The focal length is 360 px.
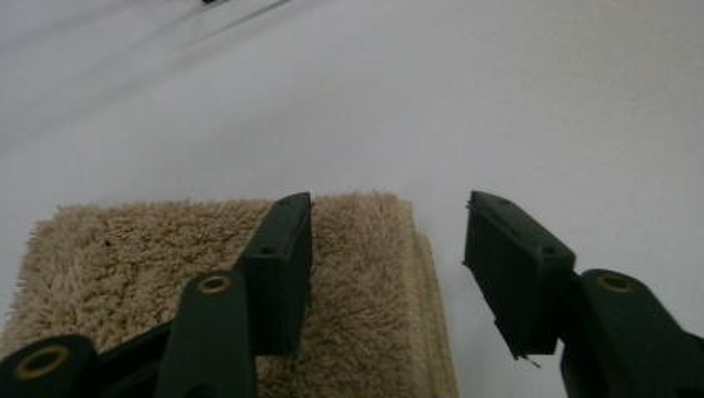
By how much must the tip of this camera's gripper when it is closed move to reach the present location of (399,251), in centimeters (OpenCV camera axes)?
(0.7, 1.1, 1.8)

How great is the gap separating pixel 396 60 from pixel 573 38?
0.322 ft

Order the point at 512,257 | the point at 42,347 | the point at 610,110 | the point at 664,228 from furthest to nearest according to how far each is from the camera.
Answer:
1. the point at 610,110
2. the point at 664,228
3. the point at 512,257
4. the point at 42,347

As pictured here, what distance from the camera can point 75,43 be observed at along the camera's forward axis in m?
0.18

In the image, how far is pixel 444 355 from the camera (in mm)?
117

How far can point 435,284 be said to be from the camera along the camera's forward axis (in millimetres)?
128

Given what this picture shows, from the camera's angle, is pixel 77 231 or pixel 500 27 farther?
pixel 500 27

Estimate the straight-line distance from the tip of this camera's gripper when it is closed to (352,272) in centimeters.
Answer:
2.6

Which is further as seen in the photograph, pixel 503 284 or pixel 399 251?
pixel 399 251

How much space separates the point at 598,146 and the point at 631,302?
122 millimetres

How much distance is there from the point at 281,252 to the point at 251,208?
0.244 feet

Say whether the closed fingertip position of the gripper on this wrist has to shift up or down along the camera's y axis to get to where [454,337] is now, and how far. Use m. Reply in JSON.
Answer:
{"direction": "down", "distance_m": 0.039}

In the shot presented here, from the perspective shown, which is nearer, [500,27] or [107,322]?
[107,322]

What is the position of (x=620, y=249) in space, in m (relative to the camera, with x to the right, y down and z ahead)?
(0.102, 0.019, 0.136)

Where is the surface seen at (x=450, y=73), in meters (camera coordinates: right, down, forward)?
(0.048, -0.062, 0.177)

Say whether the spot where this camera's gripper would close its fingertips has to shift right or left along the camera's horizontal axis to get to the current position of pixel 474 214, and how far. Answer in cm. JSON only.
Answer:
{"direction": "right", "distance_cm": 2.2}

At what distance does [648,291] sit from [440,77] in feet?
0.45

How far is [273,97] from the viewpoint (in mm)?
168

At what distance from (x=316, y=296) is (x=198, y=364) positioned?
7.7cm

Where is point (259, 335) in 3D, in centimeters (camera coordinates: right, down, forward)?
(-1.8, 2.7, 7.0)

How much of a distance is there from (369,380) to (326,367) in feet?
0.05

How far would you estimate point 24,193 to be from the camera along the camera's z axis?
14.1 cm

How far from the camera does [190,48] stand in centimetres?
18.1

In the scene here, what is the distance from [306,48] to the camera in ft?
0.60

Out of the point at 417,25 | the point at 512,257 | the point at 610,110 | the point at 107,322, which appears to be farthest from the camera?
the point at 417,25

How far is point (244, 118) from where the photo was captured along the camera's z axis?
162mm

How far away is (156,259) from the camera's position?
0.13 metres
